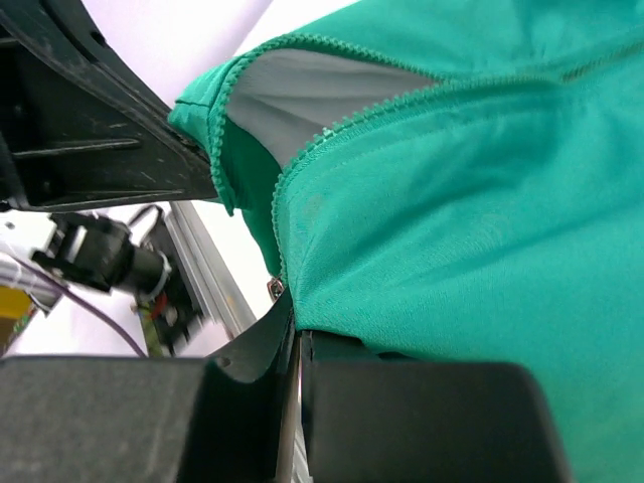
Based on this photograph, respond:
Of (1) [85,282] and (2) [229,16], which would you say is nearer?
(1) [85,282]

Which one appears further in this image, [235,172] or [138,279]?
[138,279]

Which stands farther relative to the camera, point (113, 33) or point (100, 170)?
point (113, 33)

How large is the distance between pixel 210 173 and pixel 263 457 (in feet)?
0.381

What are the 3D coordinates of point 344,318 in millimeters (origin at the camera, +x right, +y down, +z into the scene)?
(5, 16, 91)

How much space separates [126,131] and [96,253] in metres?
0.335

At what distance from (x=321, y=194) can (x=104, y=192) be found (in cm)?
10.7

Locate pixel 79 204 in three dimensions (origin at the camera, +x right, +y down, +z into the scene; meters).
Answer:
(-0.102, -0.018, 0.164)

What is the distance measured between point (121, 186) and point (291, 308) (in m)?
0.102

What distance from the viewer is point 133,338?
1.747 ft

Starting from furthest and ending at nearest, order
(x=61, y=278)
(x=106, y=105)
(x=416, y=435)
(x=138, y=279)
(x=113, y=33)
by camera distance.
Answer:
(x=113, y=33) → (x=138, y=279) → (x=61, y=278) → (x=106, y=105) → (x=416, y=435)

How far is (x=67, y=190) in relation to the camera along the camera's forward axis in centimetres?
16.9

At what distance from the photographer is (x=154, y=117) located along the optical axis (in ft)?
0.505

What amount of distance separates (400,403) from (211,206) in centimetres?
53.9

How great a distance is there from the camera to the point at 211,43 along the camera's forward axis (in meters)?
0.686

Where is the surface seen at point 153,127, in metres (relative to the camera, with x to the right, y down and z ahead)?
(-0.065, -0.046, 0.151)

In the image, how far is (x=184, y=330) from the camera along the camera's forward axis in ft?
1.538

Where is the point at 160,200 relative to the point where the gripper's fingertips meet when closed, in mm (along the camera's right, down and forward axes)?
(-62, -36, 15)

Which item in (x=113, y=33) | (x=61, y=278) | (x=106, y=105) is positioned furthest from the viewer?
(x=113, y=33)

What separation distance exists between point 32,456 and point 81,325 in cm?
74.4

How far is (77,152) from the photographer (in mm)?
160

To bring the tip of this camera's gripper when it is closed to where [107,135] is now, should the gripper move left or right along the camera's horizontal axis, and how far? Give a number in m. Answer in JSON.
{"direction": "left", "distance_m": 0.079}

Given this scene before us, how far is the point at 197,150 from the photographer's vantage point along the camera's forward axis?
0.512 feet

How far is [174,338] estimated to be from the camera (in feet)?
1.558

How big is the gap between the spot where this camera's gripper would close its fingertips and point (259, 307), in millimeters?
268

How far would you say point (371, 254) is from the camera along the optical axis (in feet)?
0.344

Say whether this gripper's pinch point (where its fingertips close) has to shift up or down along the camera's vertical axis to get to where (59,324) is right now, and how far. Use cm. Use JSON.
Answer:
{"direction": "down", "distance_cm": 12.5}
